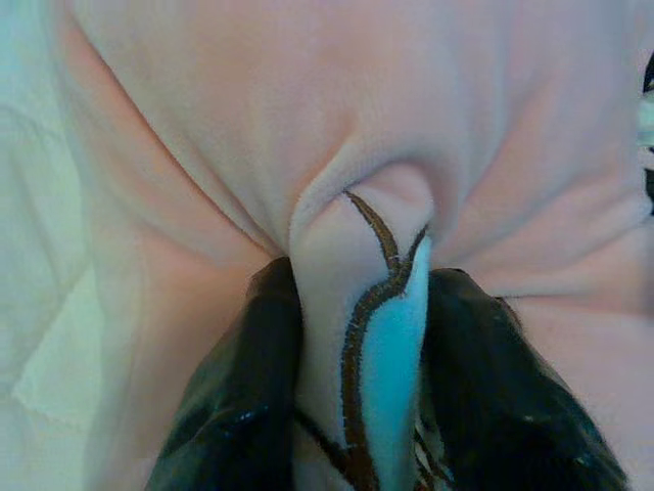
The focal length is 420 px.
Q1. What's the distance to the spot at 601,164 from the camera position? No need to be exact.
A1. ~102 mm

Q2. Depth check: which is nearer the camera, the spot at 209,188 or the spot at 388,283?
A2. the spot at 388,283

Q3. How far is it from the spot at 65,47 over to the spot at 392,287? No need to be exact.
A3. ~83 mm

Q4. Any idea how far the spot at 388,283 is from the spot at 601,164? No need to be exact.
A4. ~72 mm

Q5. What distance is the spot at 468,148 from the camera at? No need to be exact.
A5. ~79 mm

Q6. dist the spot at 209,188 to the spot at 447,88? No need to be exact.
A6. ~51 mm

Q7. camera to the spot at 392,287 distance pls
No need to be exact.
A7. ~67 mm

